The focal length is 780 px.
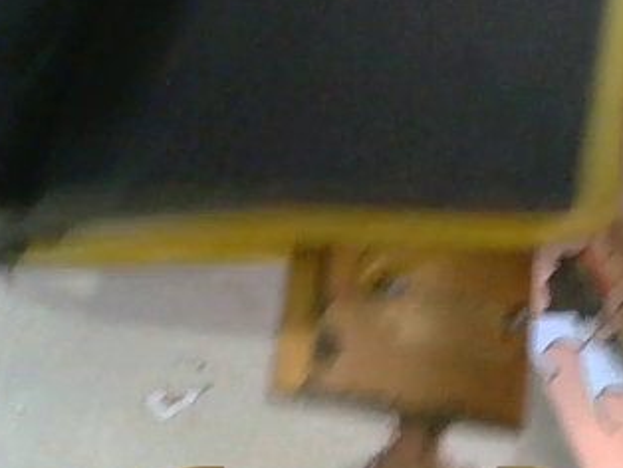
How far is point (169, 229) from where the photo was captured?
0.04 meters

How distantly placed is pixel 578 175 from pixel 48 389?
0.11m

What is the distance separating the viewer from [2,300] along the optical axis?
14.8 centimetres

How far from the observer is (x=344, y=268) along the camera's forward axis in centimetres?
7.3

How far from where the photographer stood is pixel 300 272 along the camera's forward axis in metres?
0.07

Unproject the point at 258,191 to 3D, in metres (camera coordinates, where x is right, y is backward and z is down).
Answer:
(-0.003, -0.040, -0.002)

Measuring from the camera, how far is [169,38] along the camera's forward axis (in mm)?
38

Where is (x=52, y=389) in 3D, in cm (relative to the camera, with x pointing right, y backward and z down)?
(-4.6, -14.2, 2.8)

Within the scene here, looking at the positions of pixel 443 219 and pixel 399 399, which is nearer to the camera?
pixel 443 219

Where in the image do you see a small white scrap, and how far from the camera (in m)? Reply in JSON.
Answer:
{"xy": [181, 401], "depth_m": 0.142}

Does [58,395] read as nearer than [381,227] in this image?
No

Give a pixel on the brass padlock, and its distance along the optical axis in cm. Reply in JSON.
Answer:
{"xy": [407, 332], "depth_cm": 7.5}

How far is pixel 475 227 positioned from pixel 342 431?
0.327 ft

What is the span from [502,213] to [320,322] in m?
0.03

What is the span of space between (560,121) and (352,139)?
0.02 m

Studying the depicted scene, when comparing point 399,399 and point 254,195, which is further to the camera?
point 399,399

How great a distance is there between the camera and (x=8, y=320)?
147mm

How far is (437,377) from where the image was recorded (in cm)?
7.7

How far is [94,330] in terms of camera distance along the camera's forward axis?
0.15 m
